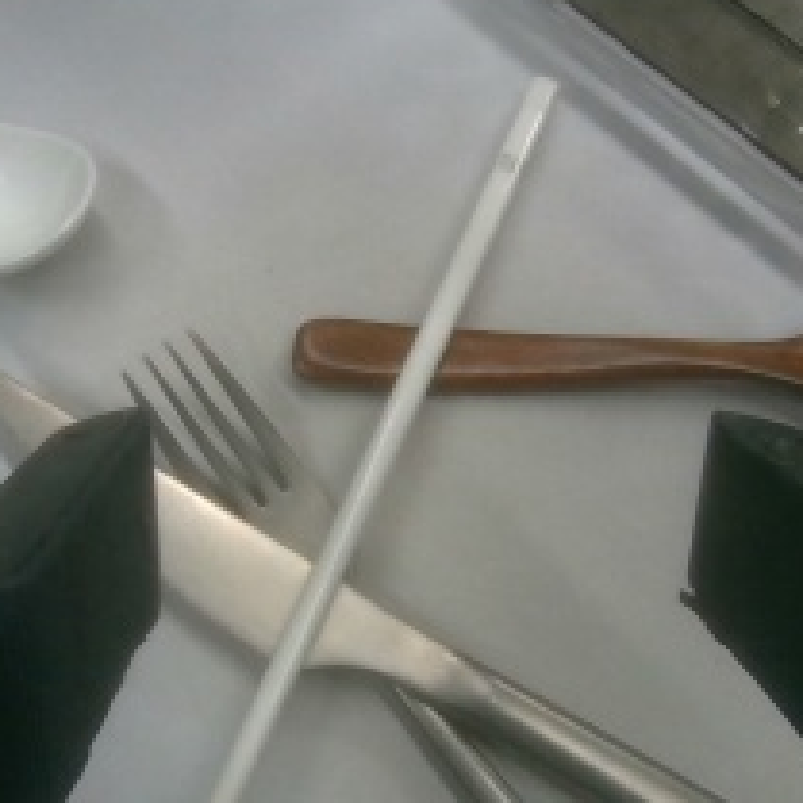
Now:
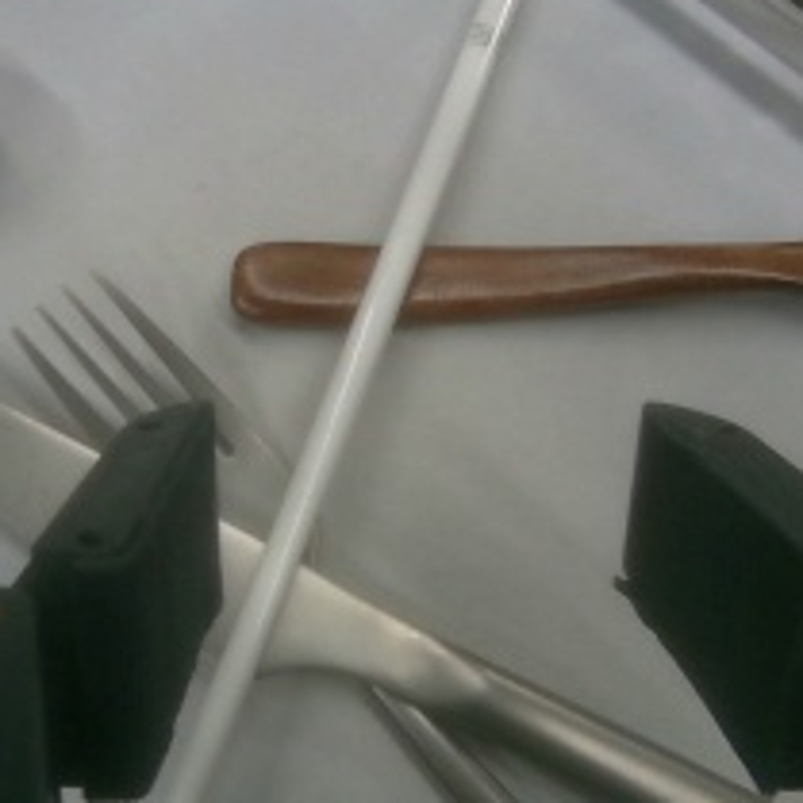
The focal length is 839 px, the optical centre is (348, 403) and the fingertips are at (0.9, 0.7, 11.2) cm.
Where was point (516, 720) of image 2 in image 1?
[514, 721]
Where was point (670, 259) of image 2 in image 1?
[656, 349]
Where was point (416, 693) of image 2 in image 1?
[433, 695]
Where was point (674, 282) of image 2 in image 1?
[659, 369]
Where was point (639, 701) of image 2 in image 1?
[623, 715]
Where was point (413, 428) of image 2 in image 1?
[439, 478]
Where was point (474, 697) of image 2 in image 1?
[481, 700]
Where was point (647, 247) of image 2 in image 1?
[637, 339]
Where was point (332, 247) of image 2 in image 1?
[377, 325]
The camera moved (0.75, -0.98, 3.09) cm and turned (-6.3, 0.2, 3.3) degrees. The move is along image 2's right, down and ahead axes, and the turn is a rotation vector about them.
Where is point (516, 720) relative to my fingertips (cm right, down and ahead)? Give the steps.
Same point in image 1: (514, 721)
Lens distortion: small
Without the rotation = (514, 721) rotated by (6.3, -0.2, -3.3) degrees = (520, 610)
Shift in y = 610 - 720 = -110 px
Pixels from centre = 610 - 403 = 207 px
Depth = (focal length * move down - pixels from centre * move ahead) / shift = (839 * (-0.98) - 207 * 3.09) / (-110) = (-822.22 - 639.63) / (-110) = -1461.85 / (-110) = 13.3 cm
Right of the camera = (x - centre x) * depth / focal length = (516 - 348) * 13.3 / 839 = 2.7 cm
Down from the camera = (y - centre y) * depth / focal length = (720 - 403) * 13.3 / 839 = 5.0 cm
From the fingertips = (right, down, depth) - fingertips = (2.7, 5.0, 13.3) - (0.9, 0.7, 11.2) = (1.8, 4.3, 2.1) cm
Between the fingers? no
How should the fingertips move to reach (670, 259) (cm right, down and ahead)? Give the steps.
Same point in image 1: (656, 349)
Lens distortion: small
Without the rotation = (656, 349) rotated by (6.3, -0.2, -3.3) degrees = (651, 238)
Shift in y = 238 - 259 = -21 px
Pixels from centre = 238 - 403 = -165 px
Depth = (focal length * move down - pixels from centre * move ahead) / shift = (839 * (-0.98) - (-165) * 3.09) / (-21) = (-822.22 - (-509.85)) / (-21) = -312.37 / (-21) = 14.9 cm
Right of the camera = (x - centre x) * depth / focal length = (670 - 348) * 14.9 / 839 = 5.7 cm
Down from the camera = (y - centre y) * depth / focal length = (259 - 403) * 14.9 / 839 = -2.6 cm
From the fingertips = (right, down, depth) - fingertips = (5.7, -2.6, 14.9) - (0.9, 0.7, 11.2) = (4.8, -3.3, 3.7) cm
Between the fingers? no
